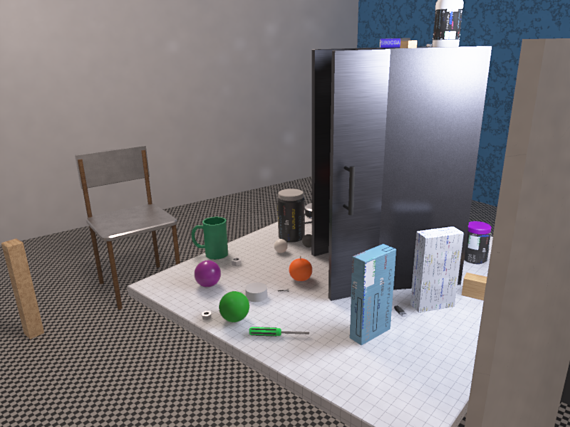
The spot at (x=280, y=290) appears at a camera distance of 1119 millimetres.
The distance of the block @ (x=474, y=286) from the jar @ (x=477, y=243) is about 186 millimetres.
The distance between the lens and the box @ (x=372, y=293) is 890 millimetres.
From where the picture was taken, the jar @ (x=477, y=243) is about 1212 millimetres away.
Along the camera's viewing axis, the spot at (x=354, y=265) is 876 millimetres out.
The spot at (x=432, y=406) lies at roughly 759 millimetres from the camera.
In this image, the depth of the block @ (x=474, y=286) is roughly 1065 millimetres.
